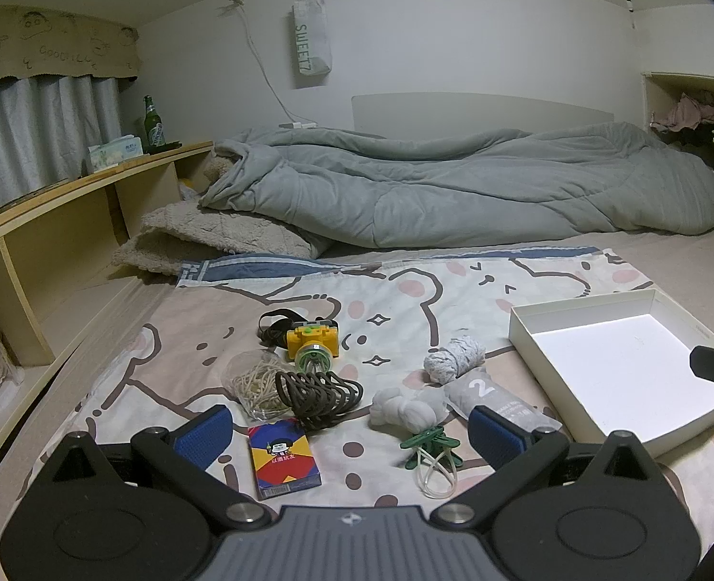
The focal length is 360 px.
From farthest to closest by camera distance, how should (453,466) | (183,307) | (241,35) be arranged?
(241,35)
(183,307)
(453,466)

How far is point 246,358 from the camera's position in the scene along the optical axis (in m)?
0.462

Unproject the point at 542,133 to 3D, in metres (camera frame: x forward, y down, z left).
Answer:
(1.091, -0.585, -0.670)

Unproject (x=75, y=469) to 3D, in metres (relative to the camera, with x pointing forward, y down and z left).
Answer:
(0.064, 0.045, 0.076)

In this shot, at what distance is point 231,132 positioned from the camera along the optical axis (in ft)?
4.080

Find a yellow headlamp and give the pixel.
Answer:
(313, 344)

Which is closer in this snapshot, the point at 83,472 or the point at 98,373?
the point at 83,472

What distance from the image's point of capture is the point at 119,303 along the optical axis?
67.2cm

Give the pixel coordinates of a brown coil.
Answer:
[320, 395]

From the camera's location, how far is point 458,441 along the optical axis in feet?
1.021

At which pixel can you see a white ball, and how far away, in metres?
[406,407], 0.338 metres

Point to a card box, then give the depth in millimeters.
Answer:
(284, 457), 316 millimeters

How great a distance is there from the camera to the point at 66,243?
0.749 meters

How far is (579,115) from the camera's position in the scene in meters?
1.179

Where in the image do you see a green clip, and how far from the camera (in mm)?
[430,443], 314 mm

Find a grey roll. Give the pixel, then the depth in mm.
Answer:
(454,361), 406 mm

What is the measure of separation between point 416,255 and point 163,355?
22.93 inches

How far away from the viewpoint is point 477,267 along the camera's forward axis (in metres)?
0.652

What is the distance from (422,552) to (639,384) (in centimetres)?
47.2

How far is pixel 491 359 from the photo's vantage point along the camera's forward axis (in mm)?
448

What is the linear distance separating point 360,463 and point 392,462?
0.032m

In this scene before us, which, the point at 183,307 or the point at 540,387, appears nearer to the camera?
the point at 540,387

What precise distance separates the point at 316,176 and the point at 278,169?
10.4 cm
